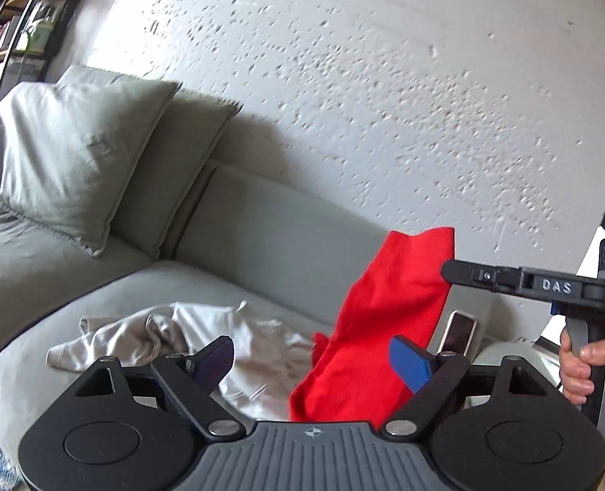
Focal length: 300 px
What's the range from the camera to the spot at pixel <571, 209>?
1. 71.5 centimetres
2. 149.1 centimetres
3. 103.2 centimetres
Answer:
1
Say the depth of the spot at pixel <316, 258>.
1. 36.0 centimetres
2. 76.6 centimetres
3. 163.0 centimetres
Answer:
2
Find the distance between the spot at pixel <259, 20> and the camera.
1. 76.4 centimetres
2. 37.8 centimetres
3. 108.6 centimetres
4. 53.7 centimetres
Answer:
1
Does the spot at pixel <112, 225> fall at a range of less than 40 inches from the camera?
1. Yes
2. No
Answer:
1
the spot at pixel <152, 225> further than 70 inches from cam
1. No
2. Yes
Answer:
1
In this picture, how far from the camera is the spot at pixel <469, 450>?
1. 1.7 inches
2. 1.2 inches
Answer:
1
